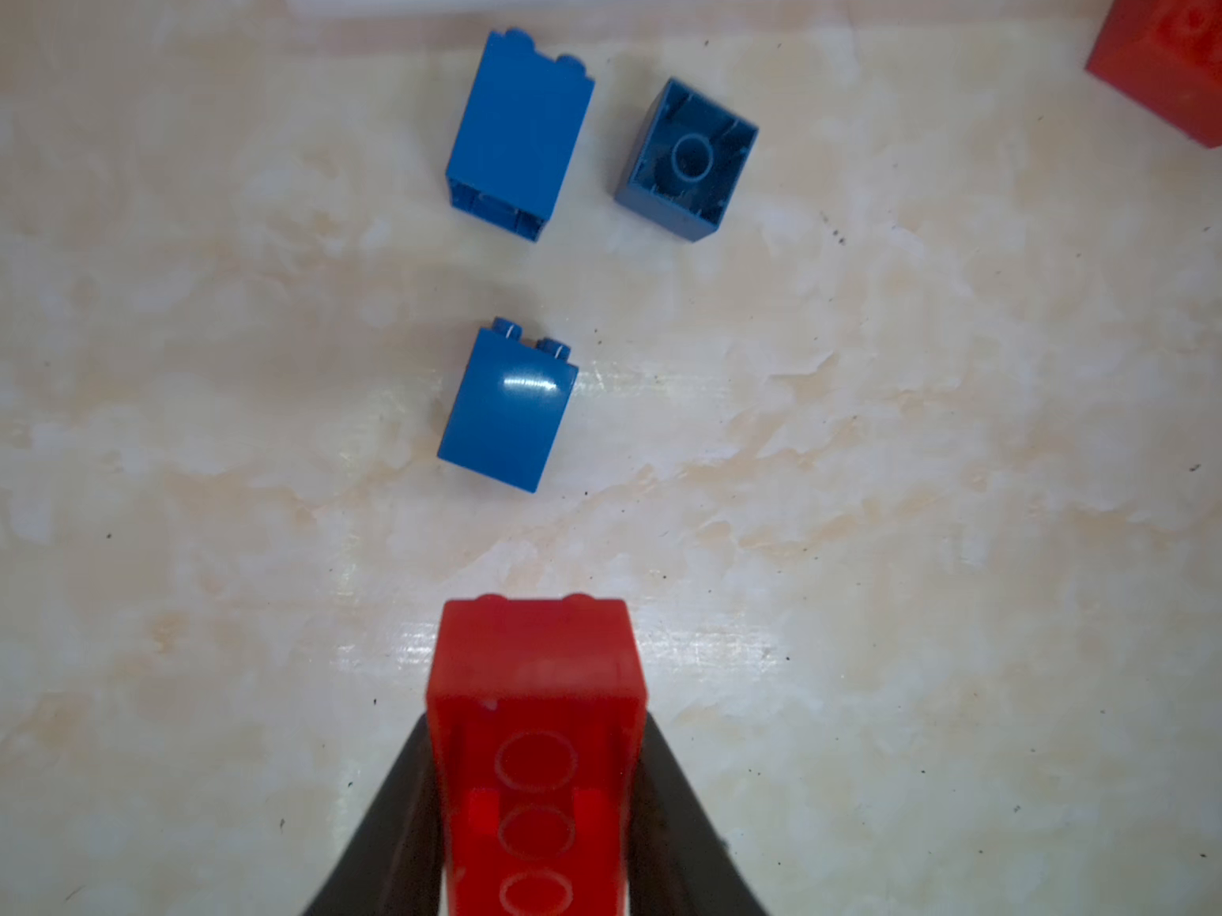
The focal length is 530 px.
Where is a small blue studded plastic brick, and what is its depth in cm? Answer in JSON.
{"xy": [520, 380], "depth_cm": 15.4}
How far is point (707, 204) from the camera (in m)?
0.169
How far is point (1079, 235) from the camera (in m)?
0.199
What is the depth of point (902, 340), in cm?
19.8
